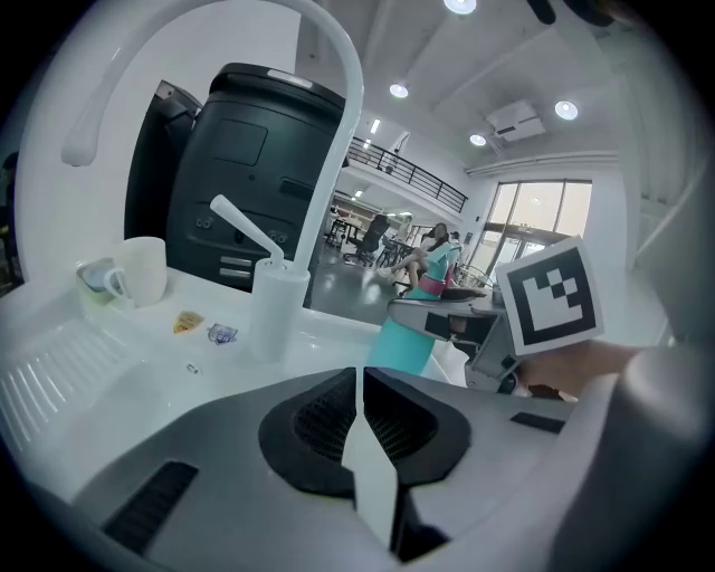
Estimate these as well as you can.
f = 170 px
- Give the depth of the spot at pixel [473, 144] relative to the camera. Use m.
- 3.878 m
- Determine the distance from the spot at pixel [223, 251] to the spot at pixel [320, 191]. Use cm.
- 48.1 cm
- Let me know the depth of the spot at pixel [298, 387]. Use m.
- 0.074 m
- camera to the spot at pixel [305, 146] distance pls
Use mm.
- 408 mm
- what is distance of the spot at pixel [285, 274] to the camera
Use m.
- 0.148 m
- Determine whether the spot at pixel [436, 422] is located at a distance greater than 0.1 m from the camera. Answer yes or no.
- No
